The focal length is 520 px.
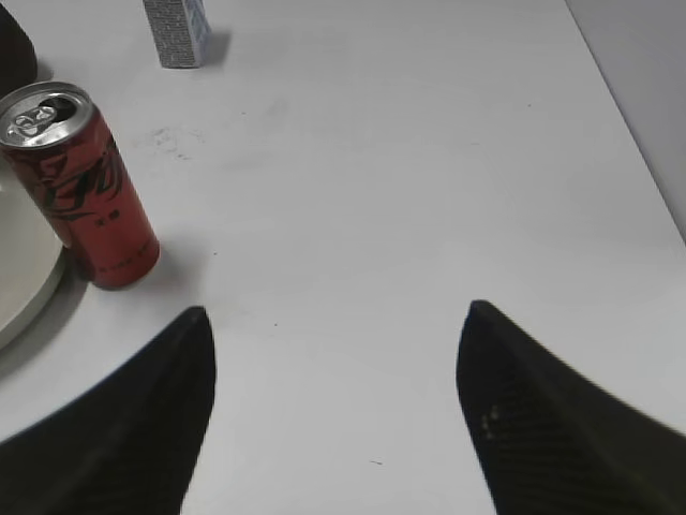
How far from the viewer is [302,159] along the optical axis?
1.608 feet

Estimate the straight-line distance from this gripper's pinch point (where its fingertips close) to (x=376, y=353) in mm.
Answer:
251

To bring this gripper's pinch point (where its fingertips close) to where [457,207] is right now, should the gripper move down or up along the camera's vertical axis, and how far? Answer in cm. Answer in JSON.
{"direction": "up", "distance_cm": 5.1}

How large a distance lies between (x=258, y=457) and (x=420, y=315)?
0.474 ft

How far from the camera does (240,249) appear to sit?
1.404ft

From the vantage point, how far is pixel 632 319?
367 millimetres

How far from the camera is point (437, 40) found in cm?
60.0

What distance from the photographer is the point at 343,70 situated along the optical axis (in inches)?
22.64

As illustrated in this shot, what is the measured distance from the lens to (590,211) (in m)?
0.43

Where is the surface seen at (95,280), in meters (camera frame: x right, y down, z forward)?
(-0.187, 0.032, 0.397)

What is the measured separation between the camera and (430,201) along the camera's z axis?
1.472 ft

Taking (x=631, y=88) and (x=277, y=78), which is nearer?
(x=631, y=88)

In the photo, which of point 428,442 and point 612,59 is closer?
point 428,442

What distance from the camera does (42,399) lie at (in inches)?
14.03

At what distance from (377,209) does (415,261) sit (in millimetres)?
62

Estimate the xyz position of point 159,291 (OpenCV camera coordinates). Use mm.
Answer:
(-143, 41, 405)

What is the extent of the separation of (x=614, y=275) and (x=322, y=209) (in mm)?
232

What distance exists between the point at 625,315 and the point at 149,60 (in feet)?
1.79

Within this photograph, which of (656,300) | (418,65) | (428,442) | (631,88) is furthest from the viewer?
(418,65)

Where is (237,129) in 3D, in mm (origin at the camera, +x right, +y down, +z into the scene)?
(-107, -108, 523)

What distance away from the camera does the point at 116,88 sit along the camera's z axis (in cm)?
57.6

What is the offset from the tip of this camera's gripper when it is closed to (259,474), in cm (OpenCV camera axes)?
(-5.1, 11.8, 20.1)

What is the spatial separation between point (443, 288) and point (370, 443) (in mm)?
126

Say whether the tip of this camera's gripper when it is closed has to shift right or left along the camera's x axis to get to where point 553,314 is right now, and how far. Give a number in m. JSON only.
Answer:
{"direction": "right", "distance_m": 0.148}

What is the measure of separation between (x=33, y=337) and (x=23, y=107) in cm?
16.8

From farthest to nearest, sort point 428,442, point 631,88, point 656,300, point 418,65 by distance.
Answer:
point 418,65, point 631,88, point 656,300, point 428,442

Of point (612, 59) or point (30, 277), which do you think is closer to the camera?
point (30, 277)
